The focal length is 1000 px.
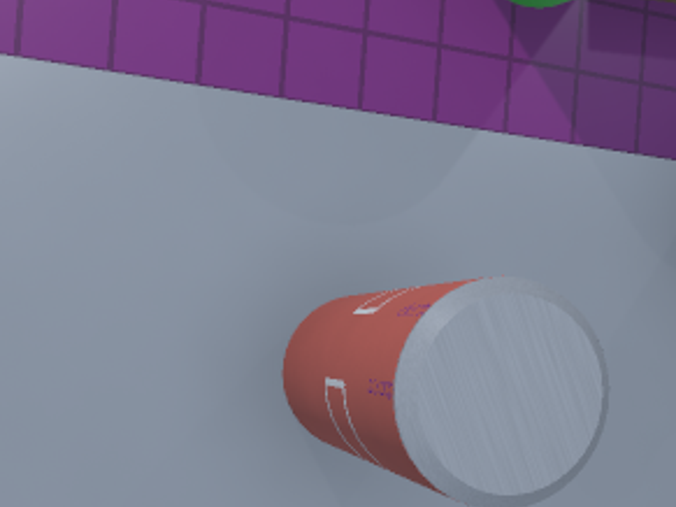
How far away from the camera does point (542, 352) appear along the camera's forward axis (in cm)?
22.0

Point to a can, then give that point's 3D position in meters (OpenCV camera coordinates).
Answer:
[456,387], at (0.026, 0.029, 0.215)

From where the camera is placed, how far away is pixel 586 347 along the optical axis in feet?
0.73

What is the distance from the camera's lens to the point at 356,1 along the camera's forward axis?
0.36 m

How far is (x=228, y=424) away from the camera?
13.21 inches

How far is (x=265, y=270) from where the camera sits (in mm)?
343

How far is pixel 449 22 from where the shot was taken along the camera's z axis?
0.37 m

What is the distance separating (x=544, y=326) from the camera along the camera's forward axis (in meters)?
0.22

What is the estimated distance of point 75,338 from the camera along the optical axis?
32.6 cm
